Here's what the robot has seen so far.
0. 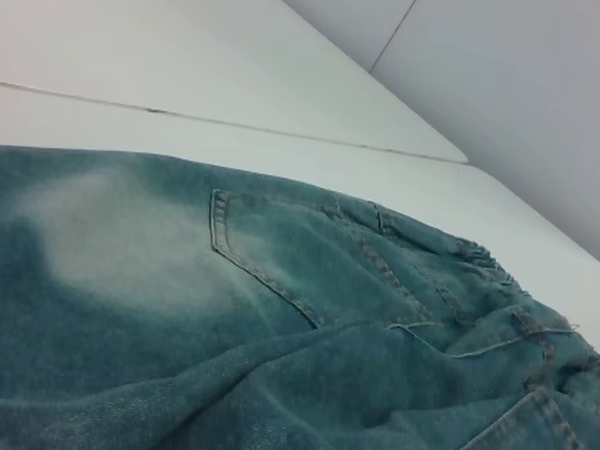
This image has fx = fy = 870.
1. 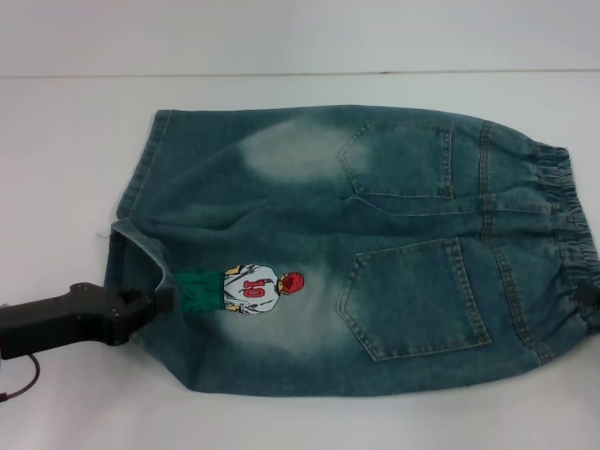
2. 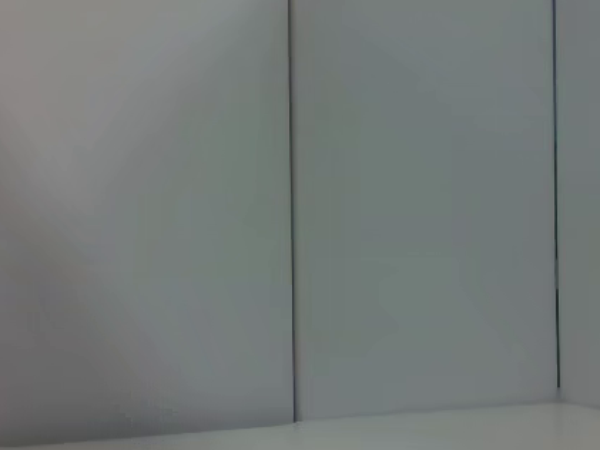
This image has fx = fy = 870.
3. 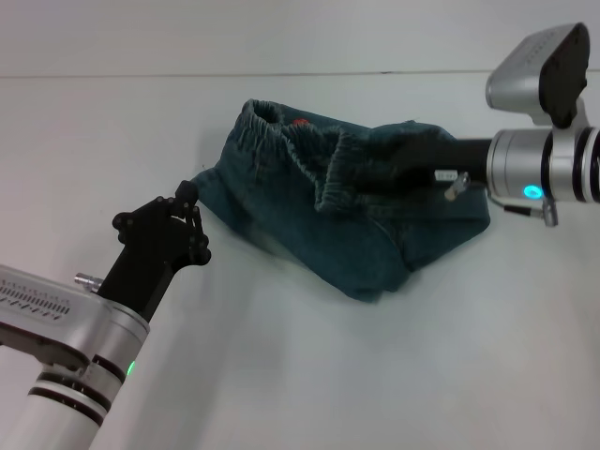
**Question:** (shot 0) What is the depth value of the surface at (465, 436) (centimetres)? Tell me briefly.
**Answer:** Roughly 39.4 cm from the viewpoint.

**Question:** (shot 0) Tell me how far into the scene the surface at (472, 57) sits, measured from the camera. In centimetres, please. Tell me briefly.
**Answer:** 99.2 cm from the camera.

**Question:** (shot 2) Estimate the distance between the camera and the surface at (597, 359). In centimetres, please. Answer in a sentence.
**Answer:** It's 116.3 cm away.

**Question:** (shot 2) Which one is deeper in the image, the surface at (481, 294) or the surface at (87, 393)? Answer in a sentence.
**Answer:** The surface at (481, 294) lies farther out.

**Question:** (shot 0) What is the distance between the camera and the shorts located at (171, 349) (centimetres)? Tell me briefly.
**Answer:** Depth: 34.9 cm.

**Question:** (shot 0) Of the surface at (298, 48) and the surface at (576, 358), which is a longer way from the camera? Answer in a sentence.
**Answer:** The surface at (298, 48) is more distant.

